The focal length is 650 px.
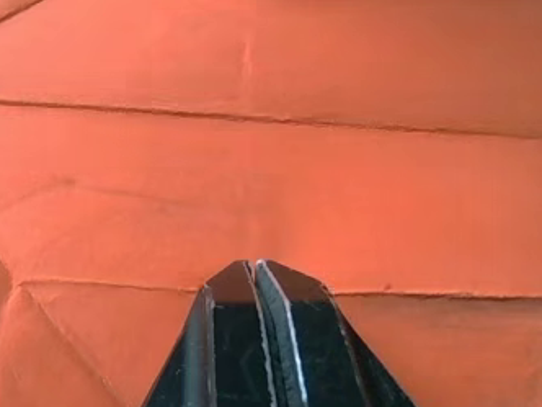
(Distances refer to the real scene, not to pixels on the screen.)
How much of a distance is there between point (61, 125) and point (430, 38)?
0.256 feet

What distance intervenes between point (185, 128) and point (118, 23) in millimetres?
34

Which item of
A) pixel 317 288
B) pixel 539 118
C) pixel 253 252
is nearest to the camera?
pixel 317 288

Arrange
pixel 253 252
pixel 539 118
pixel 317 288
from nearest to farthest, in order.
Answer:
pixel 317 288 → pixel 253 252 → pixel 539 118

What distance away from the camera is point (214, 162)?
0.117 meters

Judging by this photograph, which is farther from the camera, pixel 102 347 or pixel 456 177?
pixel 456 177

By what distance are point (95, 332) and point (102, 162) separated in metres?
0.033

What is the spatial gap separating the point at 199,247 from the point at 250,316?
3.4cm

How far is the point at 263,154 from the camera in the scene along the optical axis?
12.0 cm

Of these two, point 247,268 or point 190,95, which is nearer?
point 247,268

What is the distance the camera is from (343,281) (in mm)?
105

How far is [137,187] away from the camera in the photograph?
111 mm

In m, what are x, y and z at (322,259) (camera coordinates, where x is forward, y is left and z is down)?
(0.107, -0.008, 0.009)

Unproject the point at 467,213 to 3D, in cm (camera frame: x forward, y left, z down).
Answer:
(11.4, -3.4, 0.2)

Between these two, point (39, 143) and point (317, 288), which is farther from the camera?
point (39, 143)

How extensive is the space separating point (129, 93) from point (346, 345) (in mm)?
75

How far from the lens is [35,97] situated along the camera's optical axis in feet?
0.398

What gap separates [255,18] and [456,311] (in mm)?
75

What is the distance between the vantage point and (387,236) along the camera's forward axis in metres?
0.110

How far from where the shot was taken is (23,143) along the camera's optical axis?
0.375ft

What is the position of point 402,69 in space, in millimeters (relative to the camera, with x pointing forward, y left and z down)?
(135, -26, -27)

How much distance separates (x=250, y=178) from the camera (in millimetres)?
116

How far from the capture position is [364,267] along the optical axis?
10.7 centimetres
